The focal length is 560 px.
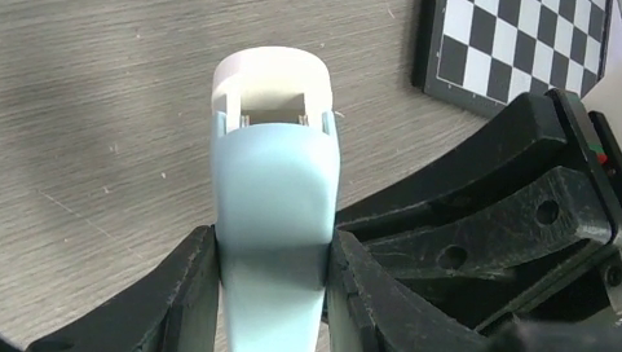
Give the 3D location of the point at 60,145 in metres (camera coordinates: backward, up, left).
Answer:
(-0.277, 0.015, 0.128)

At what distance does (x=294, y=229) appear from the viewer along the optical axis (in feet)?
0.426

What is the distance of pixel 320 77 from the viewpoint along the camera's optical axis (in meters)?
0.133

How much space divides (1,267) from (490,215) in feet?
0.738

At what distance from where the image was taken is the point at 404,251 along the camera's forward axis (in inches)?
7.49

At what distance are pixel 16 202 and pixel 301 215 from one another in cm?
19.8

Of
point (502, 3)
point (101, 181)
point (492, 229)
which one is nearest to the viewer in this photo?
point (492, 229)

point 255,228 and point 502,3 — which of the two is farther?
point 502,3

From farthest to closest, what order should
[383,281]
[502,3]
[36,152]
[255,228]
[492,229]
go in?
1. [502,3]
2. [36,152]
3. [492,229]
4. [255,228]
5. [383,281]

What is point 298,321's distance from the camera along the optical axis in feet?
0.507

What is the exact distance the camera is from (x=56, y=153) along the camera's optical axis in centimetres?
27.6

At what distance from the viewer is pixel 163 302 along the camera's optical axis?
0.300ft

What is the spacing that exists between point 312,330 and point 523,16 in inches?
17.96

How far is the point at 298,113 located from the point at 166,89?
196mm

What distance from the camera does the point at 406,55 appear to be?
45.0cm

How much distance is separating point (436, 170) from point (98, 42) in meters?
0.190

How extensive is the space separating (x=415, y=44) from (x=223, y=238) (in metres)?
0.362

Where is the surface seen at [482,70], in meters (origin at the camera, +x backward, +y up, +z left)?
(-0.487, 0.090, -0.147)

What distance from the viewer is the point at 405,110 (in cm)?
45.4

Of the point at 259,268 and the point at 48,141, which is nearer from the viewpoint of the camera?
the point at 259,268

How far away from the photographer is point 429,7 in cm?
44.6

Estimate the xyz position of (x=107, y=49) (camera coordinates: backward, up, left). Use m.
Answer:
(-0.290, 0.067, 0.108)

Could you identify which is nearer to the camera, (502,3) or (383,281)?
(383,281)
